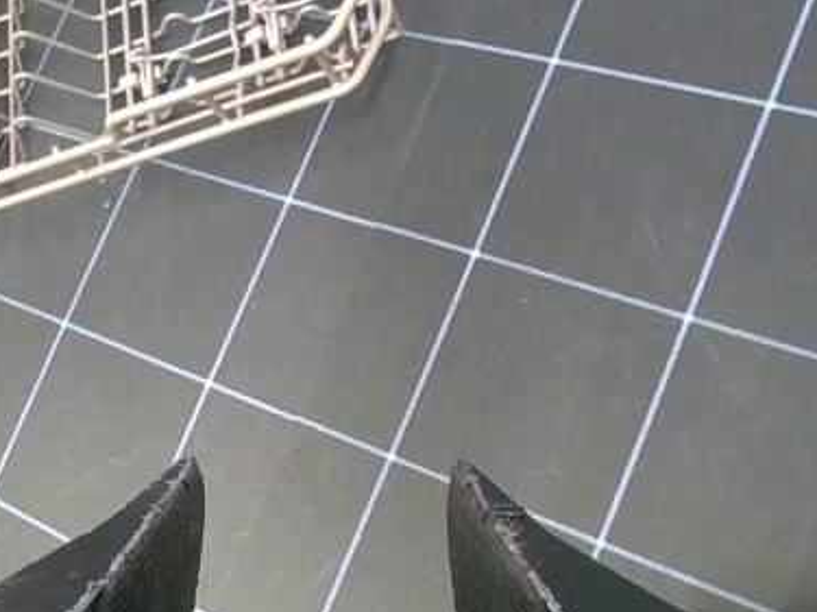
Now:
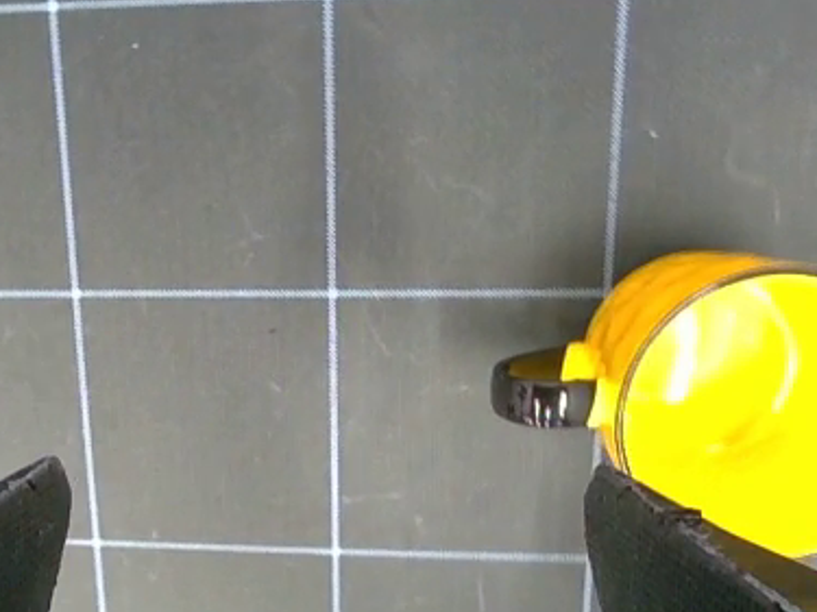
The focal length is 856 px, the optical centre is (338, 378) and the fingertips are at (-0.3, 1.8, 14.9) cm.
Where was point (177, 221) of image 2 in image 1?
[498, 434]
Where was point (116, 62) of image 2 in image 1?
[504, 305]
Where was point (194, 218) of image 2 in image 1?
[512, 438]
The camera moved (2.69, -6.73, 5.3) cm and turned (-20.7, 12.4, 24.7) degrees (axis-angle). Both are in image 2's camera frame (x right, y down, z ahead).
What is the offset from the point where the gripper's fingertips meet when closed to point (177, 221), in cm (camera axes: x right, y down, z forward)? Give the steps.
In image 1: (498, 434)
Lens distortion: small
With the camera's turn undone = (498, 434) rotated by (20.7, -12.4, -24.7) degrees = (259, 92)
Shift in y = 92 - 221 = -129 px
Pixels from centre = 92 - 378 = -286 px
Depth = (focal length · move down - pixels from centre · move ahead) / shift = (856 · (-6.73) - (-286) · 5.3) / (-129) = (-5760.88 - (-1515.8)) / (-129) = -4245.08 / (-129) = 32.9 cm
Right of the camera = (x - centre x) · depth / focal length = (177 - 338) · 32.9 / 856 = -6.2 cm
Down from the camera = (y - centre y) · depth / focal length = (221 - 378) · 32.9 / 856 = -6.0 cm
Offset = (right, down, depth) - fingertips = (-6.2, -6.0, 32.9) - (-0.3, 1.8, 14.9) = (-5.9, -7.8, 18.0) cm
If I closed now, would that point be between the fingertips? no
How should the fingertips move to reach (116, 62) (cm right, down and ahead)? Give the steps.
In image 1: (504, 305)
Lens distortion: small
With the camera's turn undone = (504, 305) rotated by (20.7, -12.4, -24.7) degrees = (207, -50)
Shift in y = -50 - 62 = -112 px
Pixels from centre = -50 - 378 = -428 px
Depth = (focal length · move down - pixels from centre · move ahead) / shift = (856 · (-6.73) - (-428) · 5.3) / (-112) = (-5760.88 - (-2268.4)) / (-112) = -3492.48 / (-112) = 31.2 cm
Right of the camera = (x - centre x) · depth / focal length = (116 - 338) · 31.2 / 856 = -8.1 cm
Down from the camera = (y - centre y) · depth / focal length = (62 - 378) · 31.2 / 856 = -11.5 cm
Offset = (right, down, depth) - fingertips = (-8.1, -11.5, 31.2) - (-0.3, 1.8, 14.9) = (-7.8, -13.3, 16.3) cm
If I closed now, would that point be between the fingertips? no
